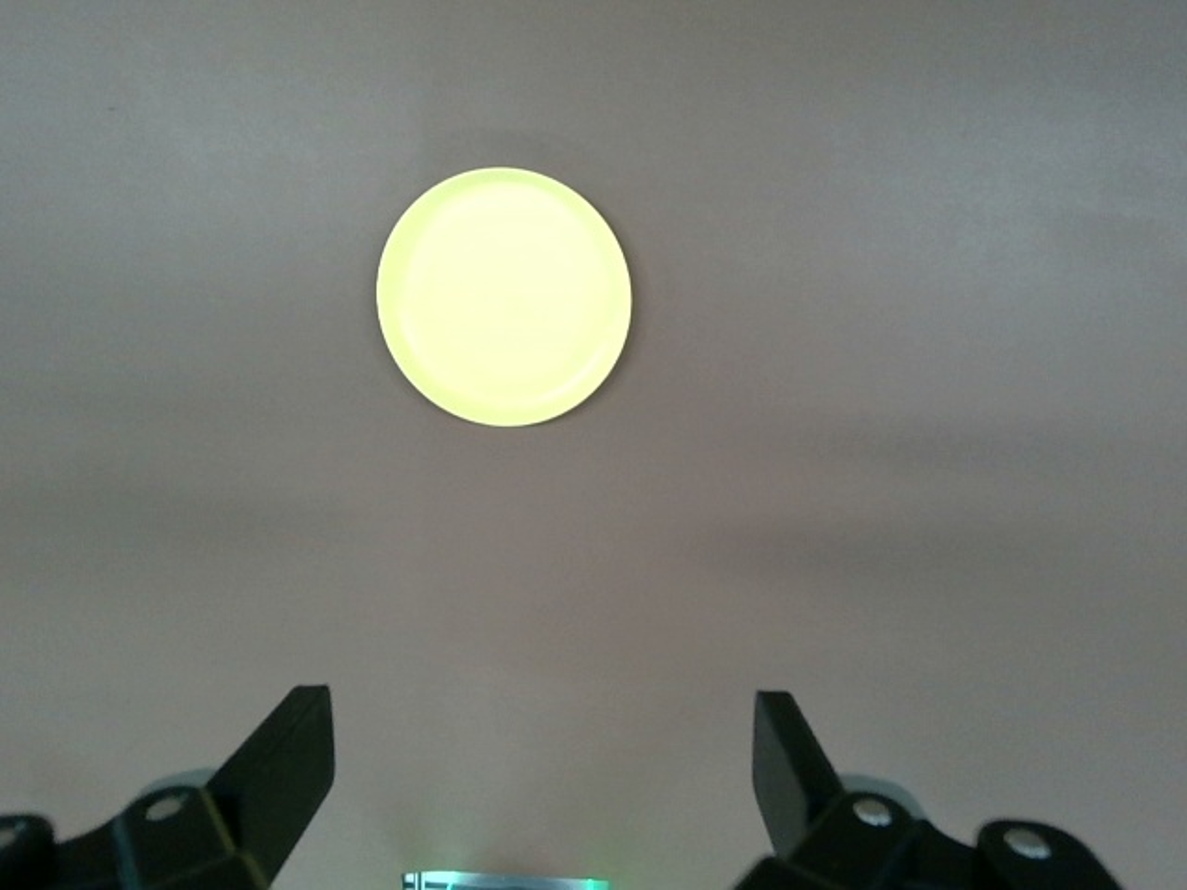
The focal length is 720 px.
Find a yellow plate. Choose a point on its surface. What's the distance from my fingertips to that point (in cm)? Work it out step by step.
Where the fingertips would meet: pixel (550, 709), depth ~ 16.4 cm
Yellow plate: pixel (505, 279), depth ~ 53.1 cm
Forward = object depth - fingertip depth = 53.1 - 16.4 = 36.7 cm
Right of the fingertips ~ -5.8 cm
Down from the fingertips ~ -18.5 cm
Straight-line distance = sqrt(forward**2 + right**2 + down**2) = sqrt(36.7**2 + (-5.8)**2 + (-18.5)**2) = 41.5 cm
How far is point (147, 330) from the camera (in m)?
0.544
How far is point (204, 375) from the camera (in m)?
0.553
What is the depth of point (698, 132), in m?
0.507
